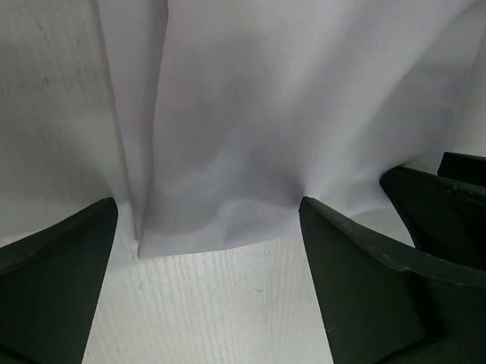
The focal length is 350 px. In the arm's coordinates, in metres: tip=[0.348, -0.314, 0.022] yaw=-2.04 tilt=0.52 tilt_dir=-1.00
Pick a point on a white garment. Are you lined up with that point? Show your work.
White garment: at (317, 62)
Where the gripper would land: (198, 197)
Error right in the image ≈ 0.049 m
Error up in the image ≈ 0.056 m
Image right, in the arm's axes = (cos(yaw), sin(yaw)) = (cos(-2.04), sin(-2.04)) = (-0.452, -0.892)
Image up, in the arm's axes = (-sin(yaw), cos(yaw)) = (0.892, -0.452)
Move = error right × image right + error up × image up = 0.049 × (-0.452, -0.892) + 0.056 × (0.892, -0.452) = (0.028, -0.069) m
Target = tip + move = (0.348, -0.314) + (0.028, -0.069) = (0.376, -0.383) m
Length of the move = √(0.028² + (-0.069)²) = 0.074 m
Lined up (within 0.02 m)? 0.074 ≥ 0.02, so no
